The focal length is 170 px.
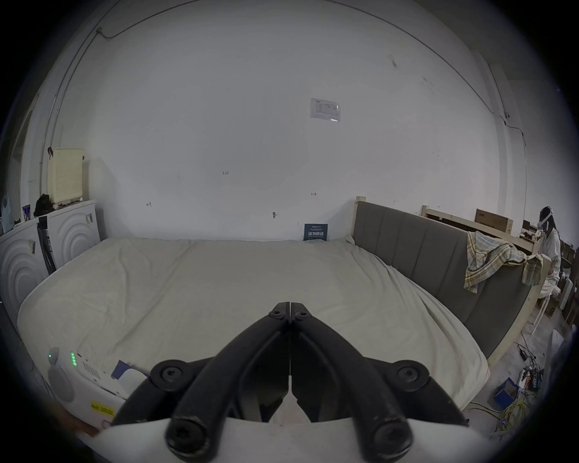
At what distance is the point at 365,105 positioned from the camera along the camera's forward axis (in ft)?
3.397

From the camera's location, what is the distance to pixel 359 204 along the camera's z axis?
112.3 centimetres

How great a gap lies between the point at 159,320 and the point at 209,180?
926mm

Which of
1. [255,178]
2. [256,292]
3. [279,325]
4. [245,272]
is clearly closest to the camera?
[279,325]

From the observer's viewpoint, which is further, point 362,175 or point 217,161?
point 362,175

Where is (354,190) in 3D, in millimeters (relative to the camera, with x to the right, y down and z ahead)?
(489, -316, 1215)

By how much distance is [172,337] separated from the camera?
0.340 m

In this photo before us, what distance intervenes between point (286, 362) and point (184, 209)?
1.257 meters

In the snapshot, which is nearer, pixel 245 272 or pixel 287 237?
pixel 245 272

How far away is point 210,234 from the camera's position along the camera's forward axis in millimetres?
1145

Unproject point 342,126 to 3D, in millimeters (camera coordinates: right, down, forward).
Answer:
(390, -778, 1071)

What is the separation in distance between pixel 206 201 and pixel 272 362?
3.907ft

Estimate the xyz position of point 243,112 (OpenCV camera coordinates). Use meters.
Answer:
(-0.312, -0.813, 0.956)

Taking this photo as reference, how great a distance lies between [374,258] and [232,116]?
1.262 metres

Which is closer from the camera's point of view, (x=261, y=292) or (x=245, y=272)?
(x=261, y=292)

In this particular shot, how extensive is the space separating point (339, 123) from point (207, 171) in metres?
1.002

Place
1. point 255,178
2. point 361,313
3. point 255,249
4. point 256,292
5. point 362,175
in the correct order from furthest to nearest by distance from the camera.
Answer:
point 362,175 → point 255,178 → point 255,249 → point 256,292 → point 361,313

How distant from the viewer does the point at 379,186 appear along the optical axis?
4.054 feet

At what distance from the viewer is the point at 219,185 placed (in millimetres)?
1072

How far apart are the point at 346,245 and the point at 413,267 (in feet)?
1.737

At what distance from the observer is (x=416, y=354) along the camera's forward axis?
292mm

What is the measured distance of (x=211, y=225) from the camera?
44.45 inches

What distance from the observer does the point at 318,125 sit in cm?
105.0
